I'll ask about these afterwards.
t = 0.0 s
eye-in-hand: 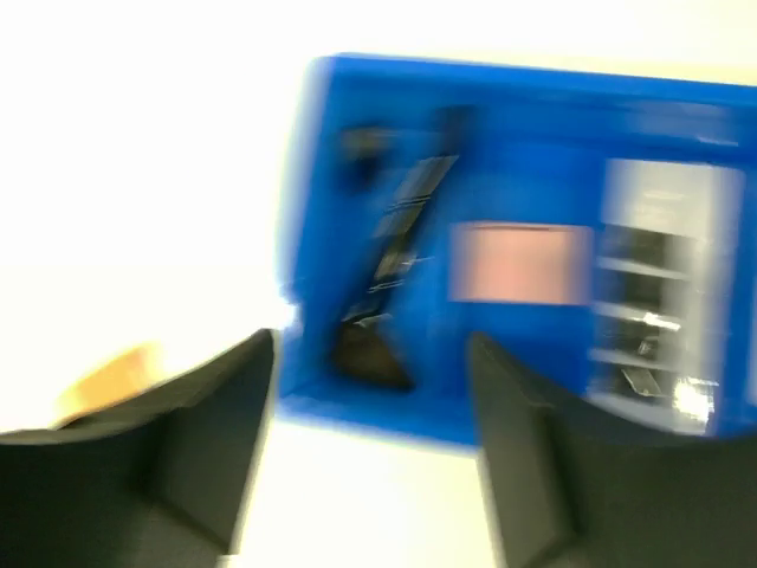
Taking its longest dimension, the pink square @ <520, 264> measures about 9 cm.
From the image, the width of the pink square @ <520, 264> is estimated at 5 cm.
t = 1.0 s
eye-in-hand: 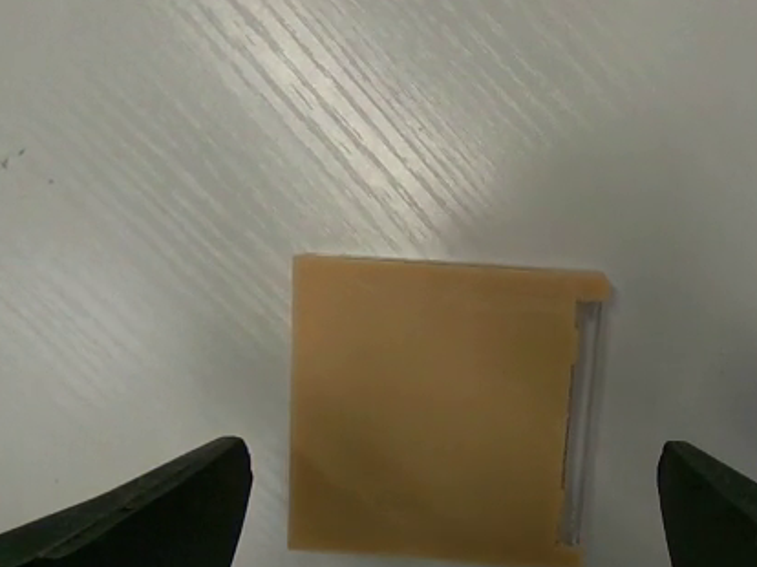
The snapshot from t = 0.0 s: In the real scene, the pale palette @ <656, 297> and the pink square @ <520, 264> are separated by 9 cm, point to point.
